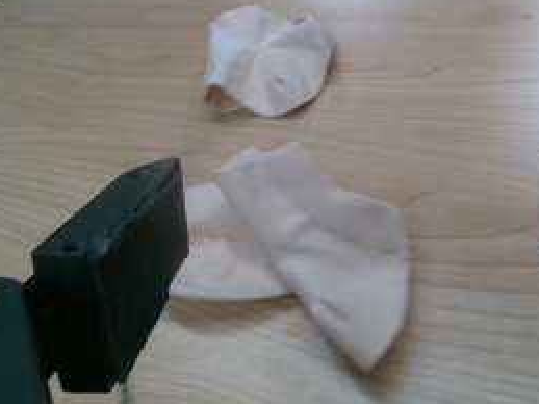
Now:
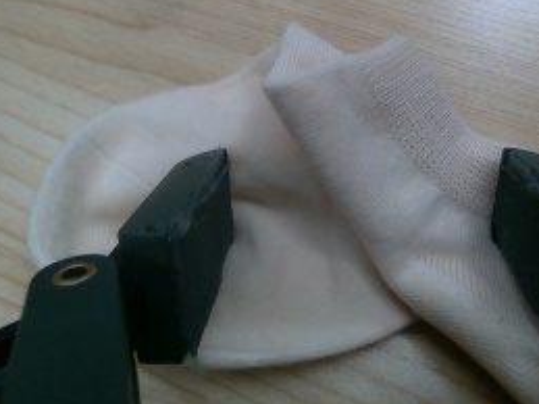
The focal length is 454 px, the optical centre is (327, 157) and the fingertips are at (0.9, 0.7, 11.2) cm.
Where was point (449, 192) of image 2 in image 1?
[314, 220]
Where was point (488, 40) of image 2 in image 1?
[377, 136]
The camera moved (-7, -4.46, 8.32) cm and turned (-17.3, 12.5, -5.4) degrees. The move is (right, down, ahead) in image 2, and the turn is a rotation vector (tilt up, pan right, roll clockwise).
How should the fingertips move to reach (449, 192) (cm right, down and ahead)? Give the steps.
Same point in image 1: (314, 220)
Lens distortion: small
Without the rotation = (314, 220) rotated by (17.3, -12.5, 5.4) degrees = (212, 75)
Parallax in x = 212 − 449 = -237 px
Pixels from centre = 212 − 327 = -115 px
Depth = (focal length × move right − pixels from centre × move ahead) / parallax = (454 × (-7) − (-115) × 8.32) / (-237) = (-3178 − (-956.8)) / (-237) = -2221.2 / (-237) = 9.4 cm
Right of the camera = (x − centre x) × depth / focal length = (449 − 327) × 9.4 / 454 = 2.5 cm
Down from the camera = (y − centre y) × depth / focal length = (192 − 157) × 9.4 / 454 = 0.7 cm
From the fingertips = (right, down, depth) − fingertips = (2.5, 0.7, 9.4) − (0.9, 0.7, 11.2) = (1.6, 0.0, -1.8) cm
Between the fingers? yes
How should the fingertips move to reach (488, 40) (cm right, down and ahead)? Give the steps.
Same point in image 1: (377, 136)
Lens distortion: small
Without the rotation = (377, 136) rotated by (17.3, -12.5, 5.4) degrees = (286, -8)
Parallax in x = 286 − 488 = -202 px
Pixels from centre = 286 − 327 = -41 px
Depth = (focal length × move right − pixels from centre × move ahead) / parallax = (454 × (-7) − (-41) × 8.32) / (-202) = (-3178 − (-341.12)) / (-202) = -2836.88 / (-202) = 14.0 cm
Right of the camera = (x − centre x) × depth / focal length = (488 − 327) × 14.0 / 454 = 5.0 cm
Down from the camera = (y − centre y) × depth / focal length = (40 − 157) × 14.0 / 454 = -3.6 cm
From the fingertips = (right, down, depth) − fingertips = (5.0, -3.6, 14.0) − (0.9, 0.7, 11.2) = (4.1, -4.3, 2.8) cm
Between the fingers? no
